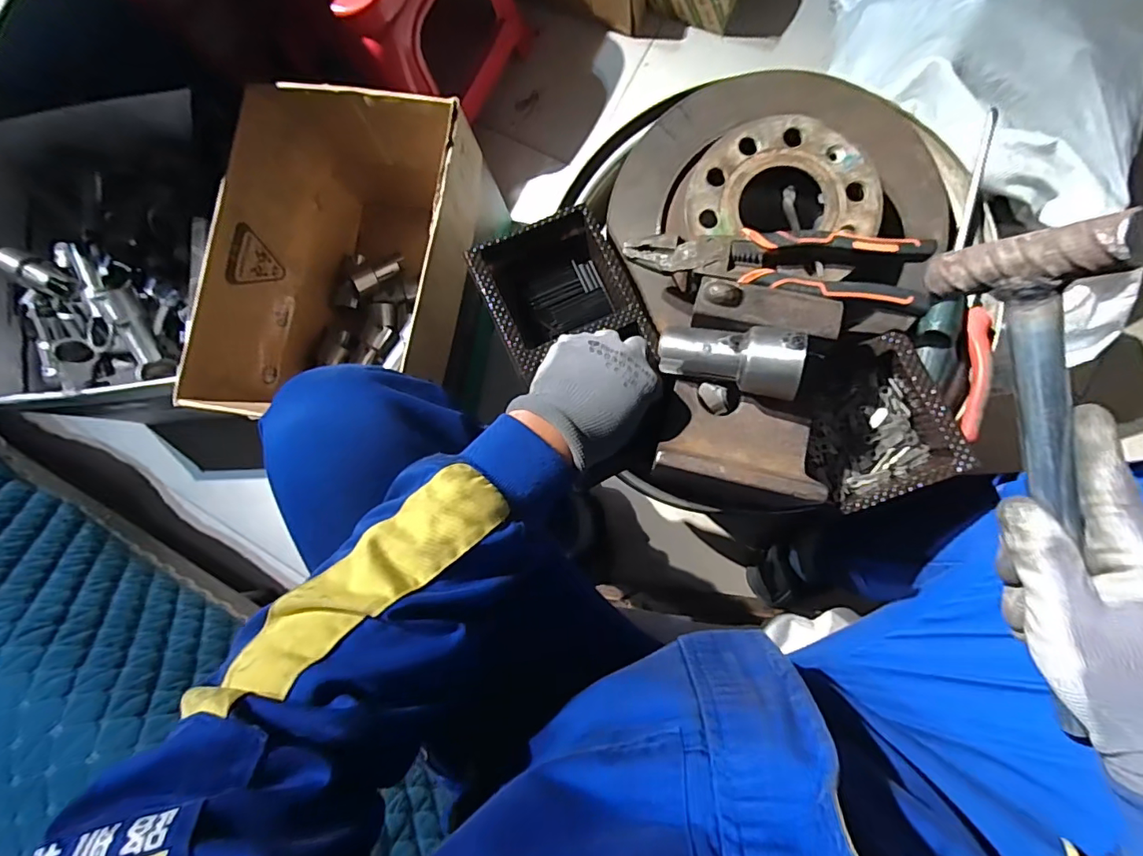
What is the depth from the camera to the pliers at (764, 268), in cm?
38.5
